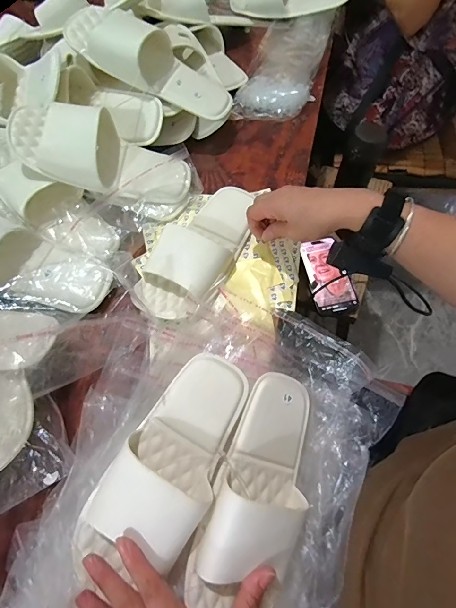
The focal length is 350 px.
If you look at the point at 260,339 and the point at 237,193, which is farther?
the point at 237,193

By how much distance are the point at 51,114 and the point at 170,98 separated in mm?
174

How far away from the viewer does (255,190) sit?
54.4 cm

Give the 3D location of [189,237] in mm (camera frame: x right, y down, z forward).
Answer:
(-50, -87, 451)

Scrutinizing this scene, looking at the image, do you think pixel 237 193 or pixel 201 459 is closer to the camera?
pixel 201 459

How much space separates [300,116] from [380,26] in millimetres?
408

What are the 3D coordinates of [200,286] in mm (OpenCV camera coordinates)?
(-35, -23, 443)

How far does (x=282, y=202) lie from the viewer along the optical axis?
16.02 inches

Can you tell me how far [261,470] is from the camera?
362 mm

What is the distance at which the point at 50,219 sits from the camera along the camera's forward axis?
1.660 ft

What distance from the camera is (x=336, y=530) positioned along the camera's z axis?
1.180ft

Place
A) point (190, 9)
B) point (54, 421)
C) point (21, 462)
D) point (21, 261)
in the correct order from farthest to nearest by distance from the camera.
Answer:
point (190, 9), point (21, 261), point (54, 421), point (21, 462)

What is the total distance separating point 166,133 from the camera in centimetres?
57.8

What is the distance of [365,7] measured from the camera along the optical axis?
895 mm

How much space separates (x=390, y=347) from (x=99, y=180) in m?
0.984

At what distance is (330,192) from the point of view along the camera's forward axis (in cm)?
38.7

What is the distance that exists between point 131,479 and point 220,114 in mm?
523

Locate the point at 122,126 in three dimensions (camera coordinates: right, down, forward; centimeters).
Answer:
(-16.1, -27.1, 52.8)

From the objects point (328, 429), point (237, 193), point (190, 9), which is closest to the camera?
point (328, 429)

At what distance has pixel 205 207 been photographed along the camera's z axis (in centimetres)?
51.8

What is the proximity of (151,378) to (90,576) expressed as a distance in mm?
176

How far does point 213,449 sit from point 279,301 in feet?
0.653

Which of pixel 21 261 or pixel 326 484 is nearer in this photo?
pixel 326 484
